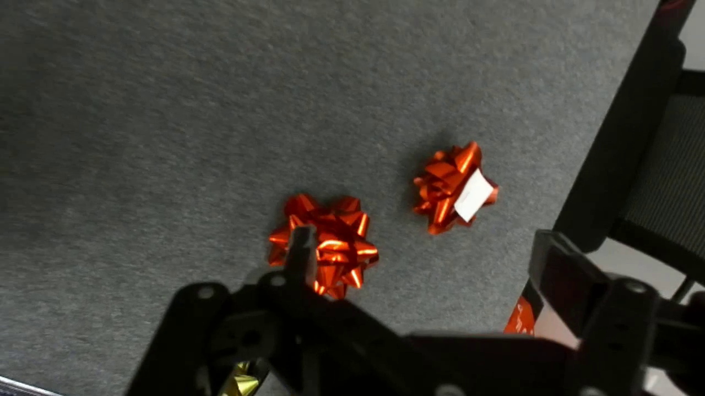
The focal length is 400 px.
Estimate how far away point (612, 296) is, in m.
0.11
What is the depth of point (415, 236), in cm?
30.4
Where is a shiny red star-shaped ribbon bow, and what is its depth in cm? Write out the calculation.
Location: (449, 169)
Endpoints: (447, 152), (447, 230)
Span in pixels = 230 - 152 = 78 px
Physical span ≈ 5.3 cm
Distance = focal length × physical span / span in pixels = 400 × 5.3 / 78 = 27.2 cm
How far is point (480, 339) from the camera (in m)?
0.10
